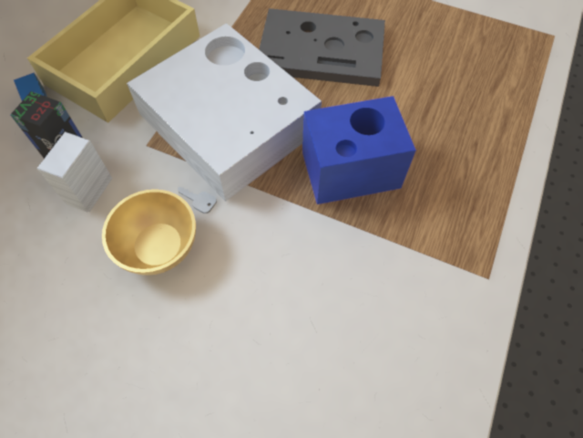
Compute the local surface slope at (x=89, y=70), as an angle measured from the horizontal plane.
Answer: approx. 0 degrees
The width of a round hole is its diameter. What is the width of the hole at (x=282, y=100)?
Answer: approx. 1 centimeter
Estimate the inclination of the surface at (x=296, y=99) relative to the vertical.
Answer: approx. 90 degrees
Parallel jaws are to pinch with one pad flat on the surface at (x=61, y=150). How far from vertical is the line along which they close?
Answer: approx. 0 degrees
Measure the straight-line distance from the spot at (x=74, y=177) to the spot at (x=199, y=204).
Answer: approx. 12 centimeters
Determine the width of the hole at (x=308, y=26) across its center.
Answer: approx. 2 centimeters
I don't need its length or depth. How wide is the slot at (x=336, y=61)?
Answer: approx. 1 centimeter
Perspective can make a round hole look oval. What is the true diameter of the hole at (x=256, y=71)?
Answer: approx. 3 centimeters
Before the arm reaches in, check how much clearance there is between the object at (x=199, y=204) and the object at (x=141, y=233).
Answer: approx. 2 centimeters
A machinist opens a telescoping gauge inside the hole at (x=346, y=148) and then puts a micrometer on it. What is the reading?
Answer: approx. 2 centimeters
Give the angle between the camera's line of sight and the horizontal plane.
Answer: approx. 62 degrees
